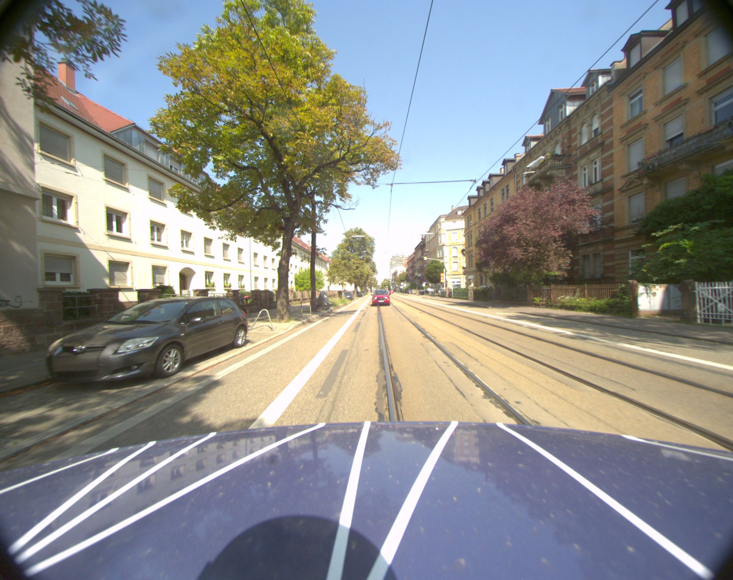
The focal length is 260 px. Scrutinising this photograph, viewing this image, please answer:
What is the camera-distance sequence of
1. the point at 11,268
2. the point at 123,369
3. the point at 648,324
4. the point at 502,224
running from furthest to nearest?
the point at 502,224 > the point at 648,324 > the point at 11,268 > the point at 123,369

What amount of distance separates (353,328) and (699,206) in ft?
56.5

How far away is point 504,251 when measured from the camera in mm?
20240

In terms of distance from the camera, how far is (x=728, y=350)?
593 centimetres

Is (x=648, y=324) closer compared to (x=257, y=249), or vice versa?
(x=648, y=324)

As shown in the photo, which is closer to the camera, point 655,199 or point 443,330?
point 443,330

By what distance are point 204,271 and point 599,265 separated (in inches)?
1271

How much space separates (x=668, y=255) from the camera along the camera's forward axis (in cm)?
1166

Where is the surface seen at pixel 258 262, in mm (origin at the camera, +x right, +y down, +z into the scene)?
(-13899, -3799, 32571)

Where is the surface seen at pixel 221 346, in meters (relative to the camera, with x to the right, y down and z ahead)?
(-3.99, 1.46, 7.02)

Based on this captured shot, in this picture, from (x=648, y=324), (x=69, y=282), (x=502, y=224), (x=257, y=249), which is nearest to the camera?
(x=648, y=324)

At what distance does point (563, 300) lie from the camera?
51.1ft

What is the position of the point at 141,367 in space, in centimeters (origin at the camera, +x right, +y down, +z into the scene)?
(-383, 125, 435)

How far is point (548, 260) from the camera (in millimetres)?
18342

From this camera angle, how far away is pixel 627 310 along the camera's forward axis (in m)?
11.3

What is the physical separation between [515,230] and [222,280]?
25044mm

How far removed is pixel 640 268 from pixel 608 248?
24.2 feet

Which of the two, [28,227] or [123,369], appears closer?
[123,369]

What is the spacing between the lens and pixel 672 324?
9.26 metres

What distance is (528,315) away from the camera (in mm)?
13530

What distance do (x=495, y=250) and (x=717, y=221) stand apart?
10.7m

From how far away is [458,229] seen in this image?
65580 mm

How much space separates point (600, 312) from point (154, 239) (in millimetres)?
26884
